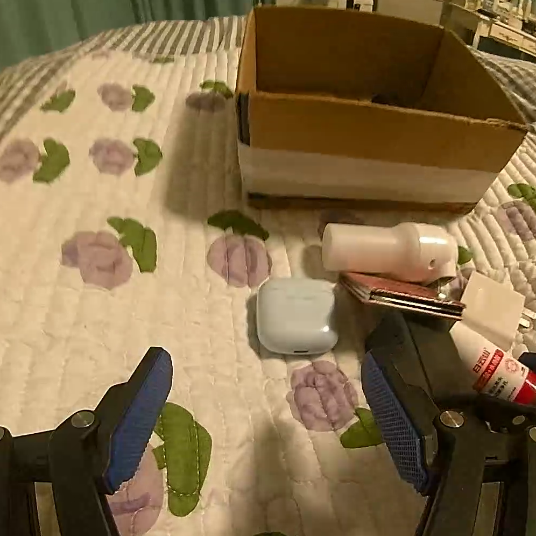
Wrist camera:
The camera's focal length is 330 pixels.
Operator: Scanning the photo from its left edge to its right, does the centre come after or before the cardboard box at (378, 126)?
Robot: before
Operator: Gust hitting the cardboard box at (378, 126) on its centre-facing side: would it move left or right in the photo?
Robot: right
